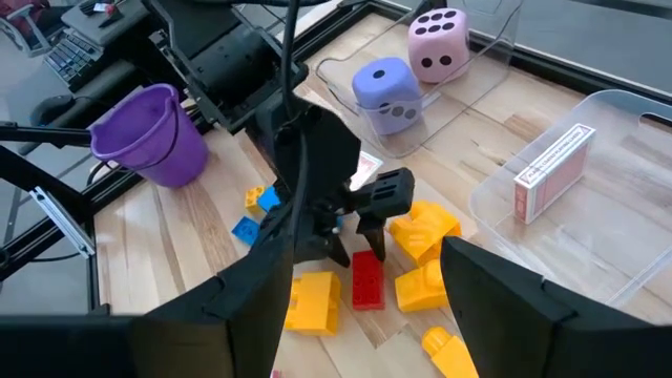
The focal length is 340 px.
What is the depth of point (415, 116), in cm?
49.1
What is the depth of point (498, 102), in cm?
47.8
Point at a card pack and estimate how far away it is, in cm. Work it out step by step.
Location: (554, 166)
Edge pixels: (515, 206), (592, 136)
Span in pixels = √((592 - 515)² + (206 - 136)²) = 104 px
Real span ≈ 9.7 cm
Distance from the camera = focal length × real span / span in pixels = 340 × 9.7 / 104 = 31.7 cm
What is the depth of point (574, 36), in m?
1.679
